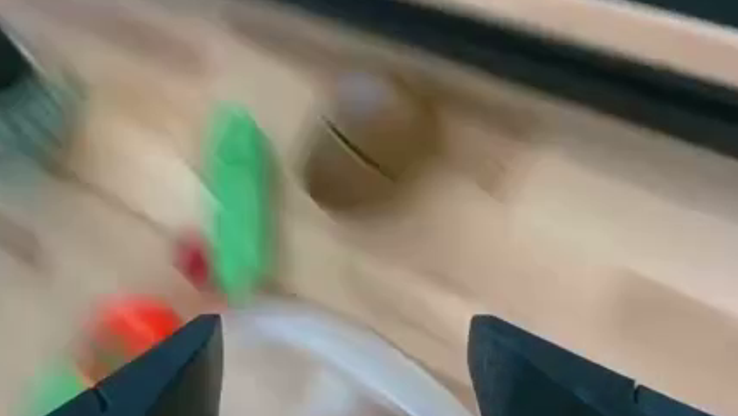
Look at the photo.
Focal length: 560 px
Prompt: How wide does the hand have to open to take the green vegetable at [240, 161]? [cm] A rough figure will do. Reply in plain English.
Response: A gripper closing on the green vegetable at [240, 161] needs an opening of about 3 centimeters.

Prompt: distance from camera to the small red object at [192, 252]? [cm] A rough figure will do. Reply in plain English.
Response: The camera is separated from the small red object at [192, 252] by 30 centimeters.

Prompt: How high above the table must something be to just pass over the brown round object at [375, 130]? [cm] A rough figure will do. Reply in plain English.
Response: The top of the brown round object at [375, 130] is 5 centimeters above the table.

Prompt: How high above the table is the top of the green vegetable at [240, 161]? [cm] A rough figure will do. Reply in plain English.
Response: The top of the green vegetable at [240, 161] is 3 centimeters above the table.

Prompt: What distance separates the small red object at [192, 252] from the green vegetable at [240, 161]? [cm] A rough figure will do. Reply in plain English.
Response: As the crow flies, the small red object at [192, 252] to the green vegetable at [240, 161] is 6 centimeters.

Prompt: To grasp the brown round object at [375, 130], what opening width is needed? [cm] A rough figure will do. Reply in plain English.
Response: The physical width of the brown round object at [375, 130] comes out to 4 centimeters.

